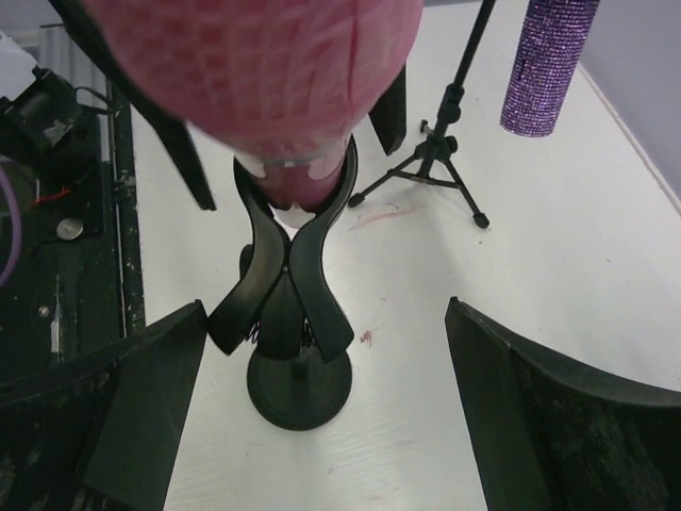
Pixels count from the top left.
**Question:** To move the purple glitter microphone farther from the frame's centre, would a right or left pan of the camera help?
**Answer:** Left

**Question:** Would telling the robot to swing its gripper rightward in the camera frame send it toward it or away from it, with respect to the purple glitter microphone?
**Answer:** Toward it

